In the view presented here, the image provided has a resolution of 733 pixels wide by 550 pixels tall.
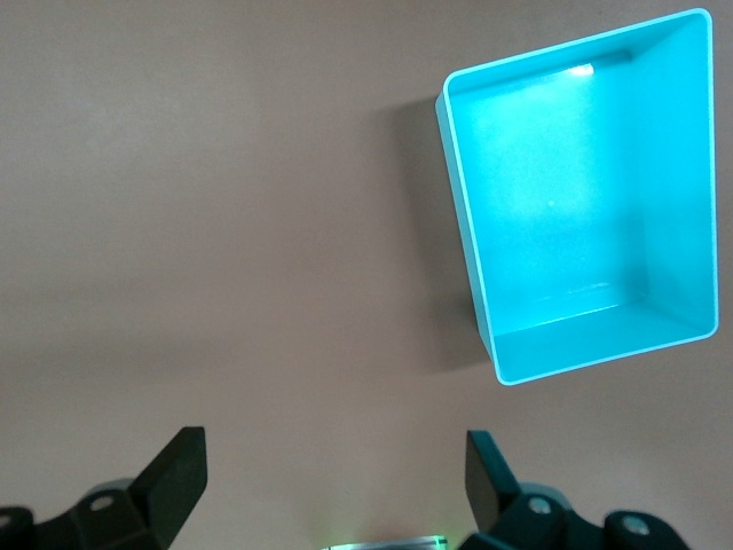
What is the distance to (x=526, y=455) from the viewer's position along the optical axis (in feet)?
2.035

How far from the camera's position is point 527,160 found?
0.513 meters

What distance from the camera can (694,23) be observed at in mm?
393

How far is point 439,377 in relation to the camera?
0.583 m

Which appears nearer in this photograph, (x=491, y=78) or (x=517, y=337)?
(x=491, y=78)

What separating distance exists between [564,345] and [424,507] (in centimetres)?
31.8

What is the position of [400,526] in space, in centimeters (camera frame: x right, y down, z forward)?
(4.5, 36.5, 64.4)

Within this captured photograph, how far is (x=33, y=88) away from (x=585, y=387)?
29.64 inches

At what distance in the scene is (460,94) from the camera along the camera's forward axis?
1.608 ft

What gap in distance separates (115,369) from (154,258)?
0.160m

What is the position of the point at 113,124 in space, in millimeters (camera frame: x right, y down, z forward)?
(-282, -169, 486)

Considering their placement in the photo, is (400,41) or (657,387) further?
(657,387)

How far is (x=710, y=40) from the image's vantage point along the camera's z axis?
1.271 feet

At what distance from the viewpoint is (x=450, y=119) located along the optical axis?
40.6 cm

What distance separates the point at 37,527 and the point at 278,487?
1.864 feet

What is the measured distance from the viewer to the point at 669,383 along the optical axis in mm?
599

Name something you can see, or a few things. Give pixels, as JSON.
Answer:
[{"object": "turquoise bin", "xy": [463, 229]}]

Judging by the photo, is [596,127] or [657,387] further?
[657,387]
